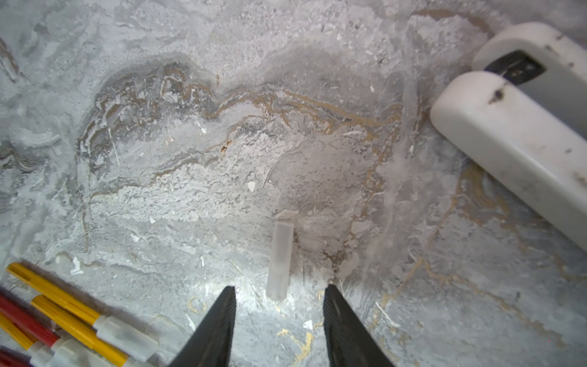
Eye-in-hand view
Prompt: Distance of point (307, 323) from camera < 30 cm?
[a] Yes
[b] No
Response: [a] Yes

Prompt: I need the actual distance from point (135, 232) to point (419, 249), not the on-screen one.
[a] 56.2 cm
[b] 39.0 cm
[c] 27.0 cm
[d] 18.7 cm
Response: [d] 18.7 cm

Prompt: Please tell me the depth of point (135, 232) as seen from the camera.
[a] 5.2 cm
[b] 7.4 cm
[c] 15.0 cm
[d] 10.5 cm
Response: [c] 15.0 cm

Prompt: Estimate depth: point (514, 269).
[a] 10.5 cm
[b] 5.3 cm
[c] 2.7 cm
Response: [a] 10.5 cm

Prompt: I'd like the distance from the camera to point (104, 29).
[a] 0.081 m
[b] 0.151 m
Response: [b] 0.151 m

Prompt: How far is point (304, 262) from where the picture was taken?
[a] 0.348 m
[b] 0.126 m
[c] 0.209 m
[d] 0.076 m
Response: [b] 0.126 m

